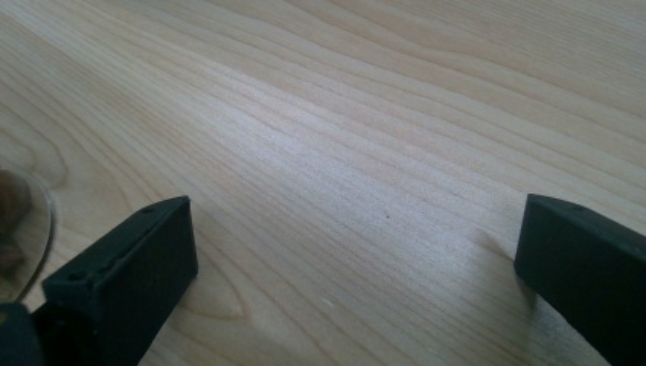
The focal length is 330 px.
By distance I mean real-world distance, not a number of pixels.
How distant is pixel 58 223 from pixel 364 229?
0.313ft

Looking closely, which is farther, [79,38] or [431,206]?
[79,38]

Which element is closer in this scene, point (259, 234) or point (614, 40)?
point (259, 234)

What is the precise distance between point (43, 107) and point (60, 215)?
0.161 ft

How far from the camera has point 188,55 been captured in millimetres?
136

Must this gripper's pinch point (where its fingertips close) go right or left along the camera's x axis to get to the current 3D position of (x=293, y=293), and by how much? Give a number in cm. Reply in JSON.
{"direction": "left", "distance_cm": 1.7}

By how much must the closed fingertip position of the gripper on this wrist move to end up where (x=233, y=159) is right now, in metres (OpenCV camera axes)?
(-0.039, -0.015, 0.000)

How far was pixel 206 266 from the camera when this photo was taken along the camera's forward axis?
0.096 metres

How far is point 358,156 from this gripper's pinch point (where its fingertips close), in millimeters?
16

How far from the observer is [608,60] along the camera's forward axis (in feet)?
0.434

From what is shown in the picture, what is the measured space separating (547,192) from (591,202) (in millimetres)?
13

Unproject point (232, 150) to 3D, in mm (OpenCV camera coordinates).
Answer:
(-31, -11, 114)

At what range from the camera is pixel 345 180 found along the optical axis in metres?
0.108

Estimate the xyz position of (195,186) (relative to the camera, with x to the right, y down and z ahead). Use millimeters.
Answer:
(-41, 1, 108)

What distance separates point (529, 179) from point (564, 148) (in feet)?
0.064

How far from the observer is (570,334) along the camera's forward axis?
87 millimetres

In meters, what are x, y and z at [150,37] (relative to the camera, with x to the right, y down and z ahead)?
(-0.074, -0.062, 0.141)

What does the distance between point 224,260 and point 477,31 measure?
13.6cm

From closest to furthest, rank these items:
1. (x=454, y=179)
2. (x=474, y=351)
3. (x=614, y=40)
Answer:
(x=474, y=351), (x=454, y=179), (x=614, y=40)

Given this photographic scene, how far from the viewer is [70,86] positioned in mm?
129

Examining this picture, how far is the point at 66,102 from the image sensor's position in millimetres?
125

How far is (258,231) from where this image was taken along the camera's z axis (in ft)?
0.331

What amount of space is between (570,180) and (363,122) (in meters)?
0.071

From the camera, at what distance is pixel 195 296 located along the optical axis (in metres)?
0.092

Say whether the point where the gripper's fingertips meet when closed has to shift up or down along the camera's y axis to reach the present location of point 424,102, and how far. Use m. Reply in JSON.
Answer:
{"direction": "up", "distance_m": 0.036}

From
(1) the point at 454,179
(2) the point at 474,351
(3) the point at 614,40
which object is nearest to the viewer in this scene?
(2) the point at 474,351

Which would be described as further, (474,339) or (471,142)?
(471,142)
